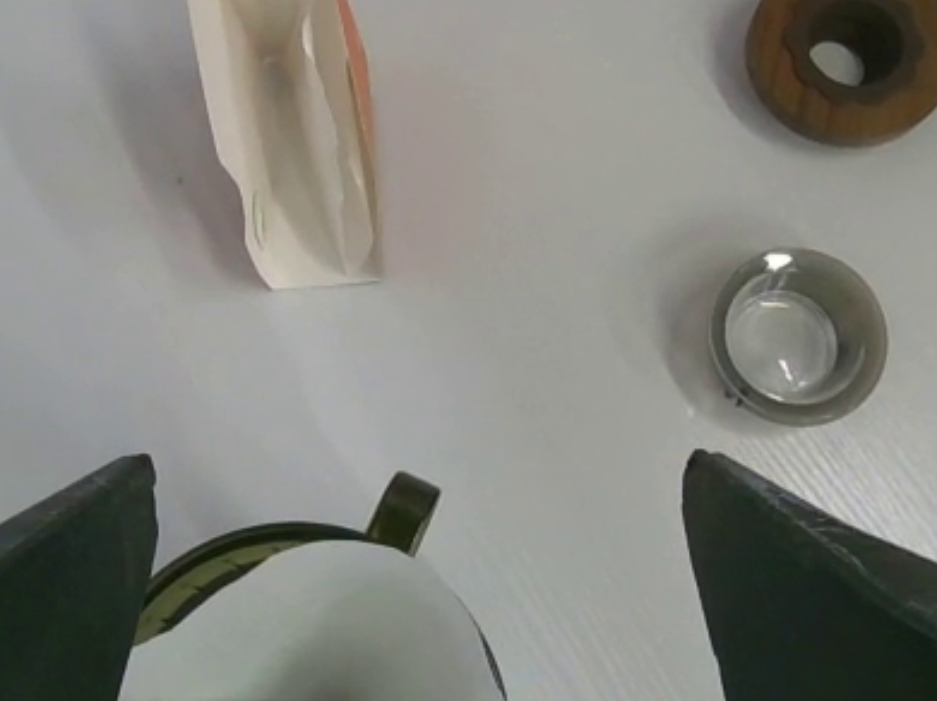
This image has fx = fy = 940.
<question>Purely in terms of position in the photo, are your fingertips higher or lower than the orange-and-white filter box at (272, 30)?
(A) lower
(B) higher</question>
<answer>(A) lower</answer>
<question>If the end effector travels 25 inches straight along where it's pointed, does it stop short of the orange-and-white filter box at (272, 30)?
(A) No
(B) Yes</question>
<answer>(A) No</answer>
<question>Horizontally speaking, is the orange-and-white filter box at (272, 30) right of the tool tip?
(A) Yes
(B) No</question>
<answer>(B) No</answer>
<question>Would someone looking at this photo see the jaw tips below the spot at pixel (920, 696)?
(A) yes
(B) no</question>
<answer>(B) no</answer>
